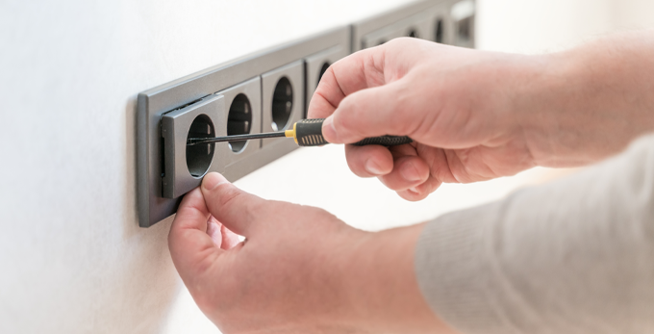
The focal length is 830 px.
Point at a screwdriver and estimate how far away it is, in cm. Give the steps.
Pixel: (304, 136)
Endpoints: (187, 140), (412, 140)
Size in the image = 412 - 187 = 225 px
Actual size: about 14.9 cm
Distance = focal length * actual size / size in the image = 830 * 14.9 / 225 = 55.0 cm
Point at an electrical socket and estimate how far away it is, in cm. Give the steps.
Pixel: (193, 156)
Endpoints: (172, 197), (210, 95)
Size in the image = sqrt((210 - 172)^2 + (197 - 95)^2) = 109 px
Actual size: about 6.9 cm
Distance = focal length * actual size / size in the image = 830 * 6.9 / 109 = 52.5 cm
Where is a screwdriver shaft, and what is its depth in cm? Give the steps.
Pixel: (234, 138)
Endpoints: (187, 141), (284, 134)
Size in the image = sqrt((284 - 187)^2 + (141 - 134)^2) = 97 px
Actual size: about 6.4 cm
Distance = focal length * actual size / size in the image = 830 * 6.4 / 97 = 54.8 cm
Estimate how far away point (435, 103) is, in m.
0.54
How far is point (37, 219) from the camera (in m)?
0.44
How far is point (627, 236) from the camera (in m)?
0.39
